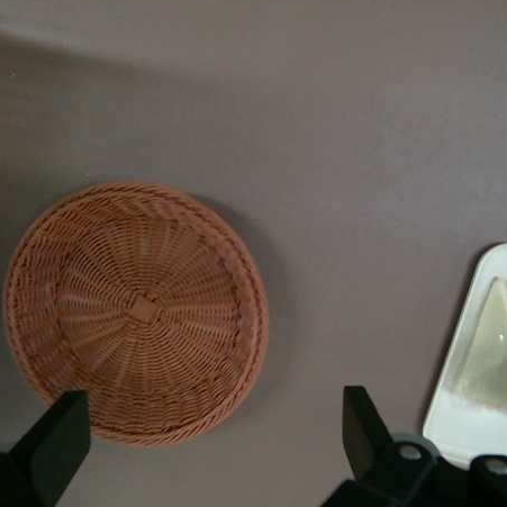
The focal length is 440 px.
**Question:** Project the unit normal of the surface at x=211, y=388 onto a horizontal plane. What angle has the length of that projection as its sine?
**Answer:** 58°

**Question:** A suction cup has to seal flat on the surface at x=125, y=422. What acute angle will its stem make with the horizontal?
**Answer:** 32°

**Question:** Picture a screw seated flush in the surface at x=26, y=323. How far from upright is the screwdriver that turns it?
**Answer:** 60°

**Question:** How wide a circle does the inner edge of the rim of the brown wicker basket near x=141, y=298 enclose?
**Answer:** 272 mm

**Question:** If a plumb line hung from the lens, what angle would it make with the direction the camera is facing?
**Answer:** 11°

